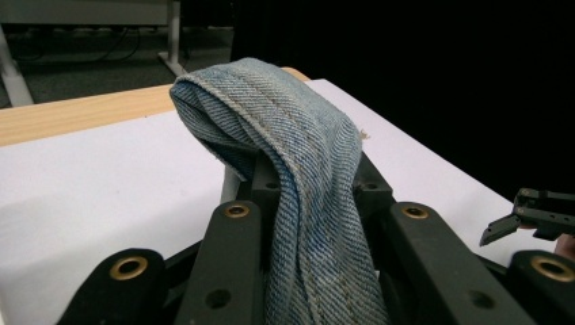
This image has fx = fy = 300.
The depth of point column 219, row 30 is 2.39 metres.
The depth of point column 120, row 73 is 1.61 metres.
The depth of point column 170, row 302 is 0.06 metres.
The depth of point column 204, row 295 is 0.05 metres.
